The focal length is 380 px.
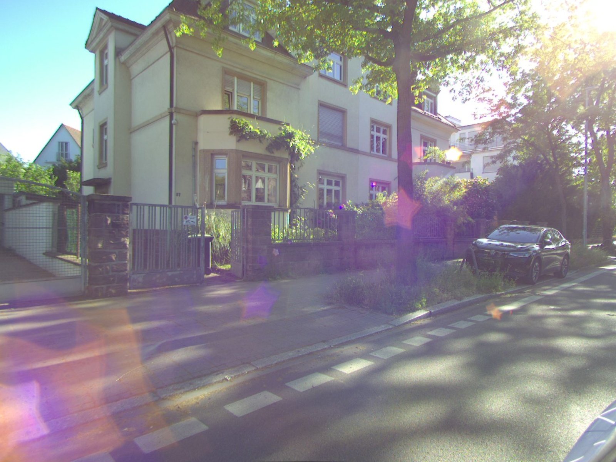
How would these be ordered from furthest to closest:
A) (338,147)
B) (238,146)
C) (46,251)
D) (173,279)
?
(338,147) → (238,146) → (46,251) → (173,279)

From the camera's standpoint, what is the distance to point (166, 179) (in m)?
13.5

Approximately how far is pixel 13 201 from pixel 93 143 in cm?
470

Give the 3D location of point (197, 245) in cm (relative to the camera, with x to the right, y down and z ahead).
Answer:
(-244, 30, 839)

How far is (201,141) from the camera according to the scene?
13.4m

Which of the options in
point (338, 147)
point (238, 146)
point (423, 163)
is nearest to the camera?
point (238, 146)

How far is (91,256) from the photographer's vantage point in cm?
690

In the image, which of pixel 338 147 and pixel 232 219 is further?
pixel 338 147

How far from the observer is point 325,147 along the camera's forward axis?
18.1 meters

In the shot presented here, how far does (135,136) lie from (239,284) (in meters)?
10.4

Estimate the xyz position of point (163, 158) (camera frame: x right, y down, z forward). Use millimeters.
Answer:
(-5188, -2494, 13648)

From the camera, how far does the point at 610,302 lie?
8.09 m

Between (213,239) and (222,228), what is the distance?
0.52 meters

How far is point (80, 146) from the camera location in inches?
854

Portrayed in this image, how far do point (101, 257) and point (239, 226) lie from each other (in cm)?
348

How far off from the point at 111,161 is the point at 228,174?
6.03 meters

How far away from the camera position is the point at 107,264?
6.95m

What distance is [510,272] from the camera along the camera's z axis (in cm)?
1069

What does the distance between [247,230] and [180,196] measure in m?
4.93

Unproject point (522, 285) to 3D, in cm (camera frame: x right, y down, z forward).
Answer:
(566, 138, 1018)

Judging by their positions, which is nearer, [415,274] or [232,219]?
[415,274]

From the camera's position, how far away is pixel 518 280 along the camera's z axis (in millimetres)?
10909

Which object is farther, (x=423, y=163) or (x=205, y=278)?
(x=423, y=163)
